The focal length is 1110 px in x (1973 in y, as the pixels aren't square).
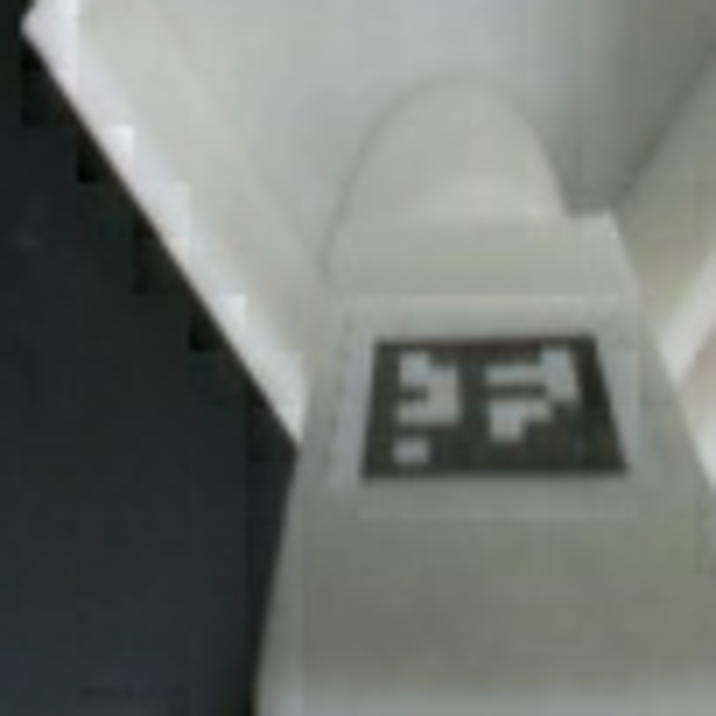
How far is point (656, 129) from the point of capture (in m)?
0.151

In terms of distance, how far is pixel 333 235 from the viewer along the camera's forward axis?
0.153m

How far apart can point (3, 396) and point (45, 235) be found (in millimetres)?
15

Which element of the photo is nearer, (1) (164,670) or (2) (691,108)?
(2) (691,108)

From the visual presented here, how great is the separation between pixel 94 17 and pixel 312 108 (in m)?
0.033

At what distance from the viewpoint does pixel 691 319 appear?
0.426 feet

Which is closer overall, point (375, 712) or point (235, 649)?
point (375, 712)

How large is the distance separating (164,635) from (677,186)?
8.3 cm

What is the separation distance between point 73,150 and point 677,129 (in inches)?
3.23

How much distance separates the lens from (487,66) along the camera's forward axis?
0.487ft

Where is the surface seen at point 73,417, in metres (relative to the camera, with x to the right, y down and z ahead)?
(-0.040, 0.005, 0.160)

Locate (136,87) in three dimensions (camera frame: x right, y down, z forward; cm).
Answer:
(-2.5, -1.7, 12.7)

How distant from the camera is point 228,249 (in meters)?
0.128

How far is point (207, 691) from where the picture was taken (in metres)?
0.170

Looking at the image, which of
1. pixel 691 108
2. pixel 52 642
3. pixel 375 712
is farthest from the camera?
pixel 52 642

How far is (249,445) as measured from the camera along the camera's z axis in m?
0.162

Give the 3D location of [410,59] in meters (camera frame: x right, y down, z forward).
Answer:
(0.007, -0.023, 0.148)

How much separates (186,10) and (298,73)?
0.050ft

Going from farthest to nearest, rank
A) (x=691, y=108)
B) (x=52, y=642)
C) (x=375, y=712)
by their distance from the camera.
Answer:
(x=52, y=642) > (x=691, y=108) > (x=375, y=712)

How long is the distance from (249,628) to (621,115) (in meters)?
0.069

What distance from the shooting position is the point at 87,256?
15.5 cm

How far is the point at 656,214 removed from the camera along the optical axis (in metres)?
0.144
